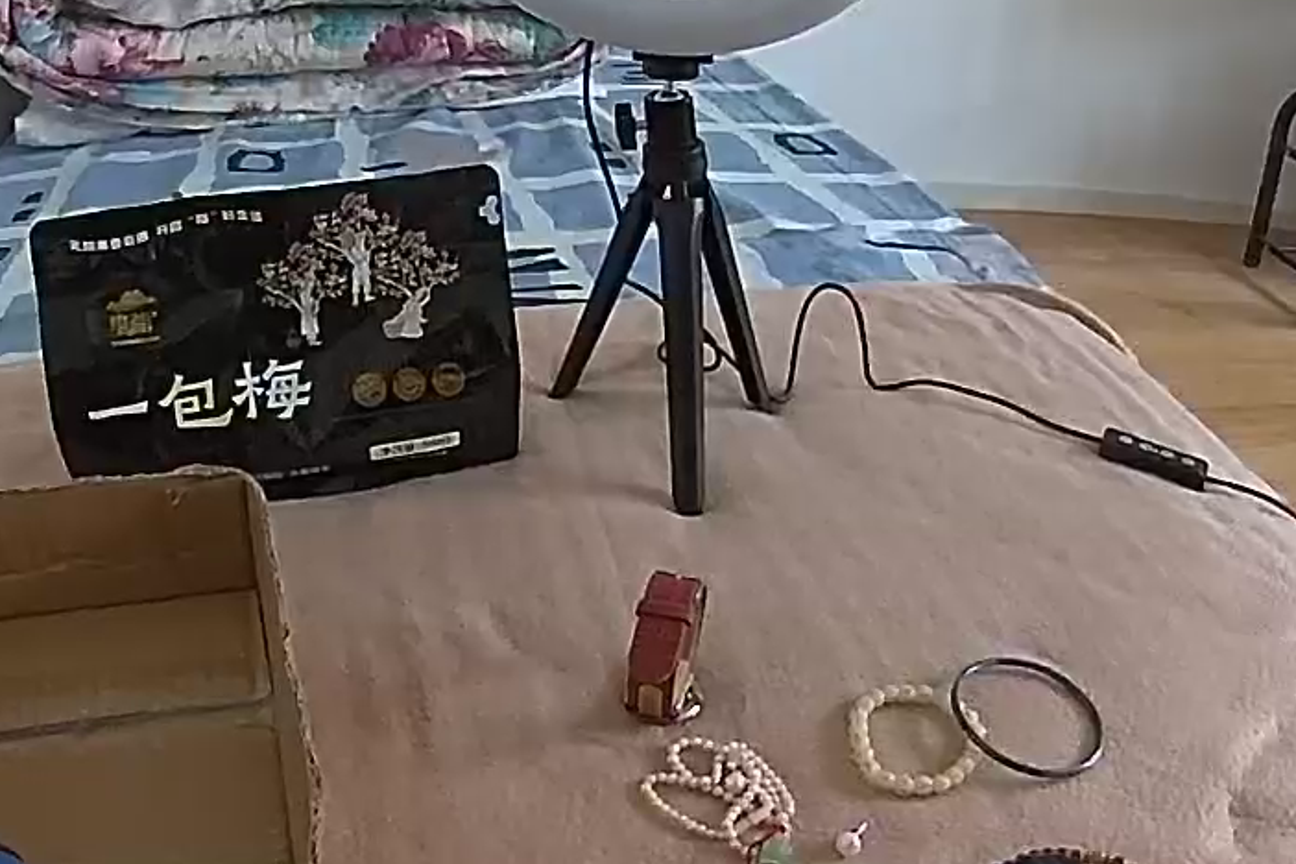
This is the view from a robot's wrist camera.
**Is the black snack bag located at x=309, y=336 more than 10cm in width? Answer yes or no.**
Yes.

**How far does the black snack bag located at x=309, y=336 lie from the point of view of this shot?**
55.7cm.

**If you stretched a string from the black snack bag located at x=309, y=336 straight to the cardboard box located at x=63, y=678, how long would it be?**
20.9cm.

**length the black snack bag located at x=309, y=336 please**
23.5cm.

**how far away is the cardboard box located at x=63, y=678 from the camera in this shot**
45.5cm.

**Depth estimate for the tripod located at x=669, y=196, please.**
54.4cm.

